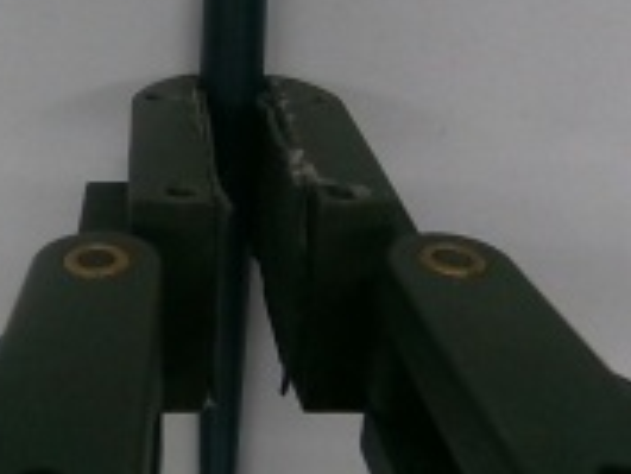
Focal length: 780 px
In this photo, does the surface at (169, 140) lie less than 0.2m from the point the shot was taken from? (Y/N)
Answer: Y.
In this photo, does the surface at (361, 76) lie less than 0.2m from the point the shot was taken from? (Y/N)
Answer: Y.
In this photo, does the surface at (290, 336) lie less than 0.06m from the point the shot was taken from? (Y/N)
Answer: N.
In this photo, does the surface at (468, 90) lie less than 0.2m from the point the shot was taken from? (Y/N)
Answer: Y.
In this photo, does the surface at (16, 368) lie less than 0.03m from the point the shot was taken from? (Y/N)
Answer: N.
